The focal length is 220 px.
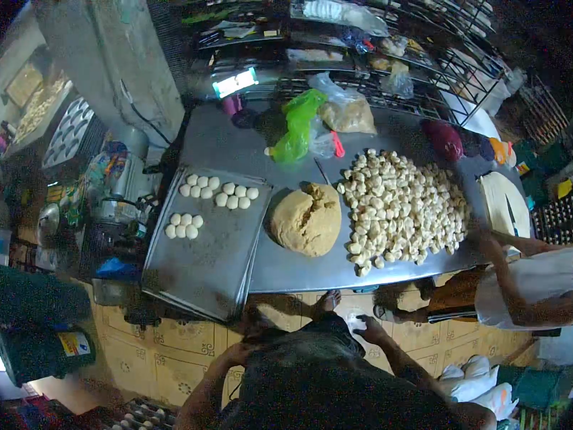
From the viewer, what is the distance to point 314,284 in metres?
0.665

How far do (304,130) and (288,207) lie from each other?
0.282 metres

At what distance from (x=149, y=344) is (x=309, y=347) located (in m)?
1.461

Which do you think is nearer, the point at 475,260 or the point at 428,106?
the point at 475,260

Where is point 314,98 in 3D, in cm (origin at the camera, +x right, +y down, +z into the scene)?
(11.2, -46.8, 79.6)

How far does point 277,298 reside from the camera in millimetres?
1347

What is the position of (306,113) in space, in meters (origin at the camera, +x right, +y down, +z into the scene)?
(0.070, -0.364, 0.730)

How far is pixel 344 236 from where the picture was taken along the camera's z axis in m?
0.719

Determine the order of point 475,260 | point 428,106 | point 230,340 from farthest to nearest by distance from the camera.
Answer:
point 230,340
point 428,106
point 475,260

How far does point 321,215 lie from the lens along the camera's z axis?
665 mm

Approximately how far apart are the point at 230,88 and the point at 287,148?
302mm

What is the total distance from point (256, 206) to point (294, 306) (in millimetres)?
913

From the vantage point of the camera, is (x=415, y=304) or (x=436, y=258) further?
(x=415, y=304)

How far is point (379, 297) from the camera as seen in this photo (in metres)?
1.379

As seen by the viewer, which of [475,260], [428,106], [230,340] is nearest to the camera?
[475,260]

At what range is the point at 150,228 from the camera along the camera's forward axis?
733 millimetres

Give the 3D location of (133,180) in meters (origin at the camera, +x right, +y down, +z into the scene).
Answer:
(-0.546, -0.125, 0.639)

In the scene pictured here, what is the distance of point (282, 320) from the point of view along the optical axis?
133.7 centimetres

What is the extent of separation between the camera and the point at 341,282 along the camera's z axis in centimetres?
67.1

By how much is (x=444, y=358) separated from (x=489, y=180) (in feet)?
4.503

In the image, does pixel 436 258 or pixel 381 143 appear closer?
pixel 436 258

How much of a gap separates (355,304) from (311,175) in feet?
3.263

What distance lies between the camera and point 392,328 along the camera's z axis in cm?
122.7
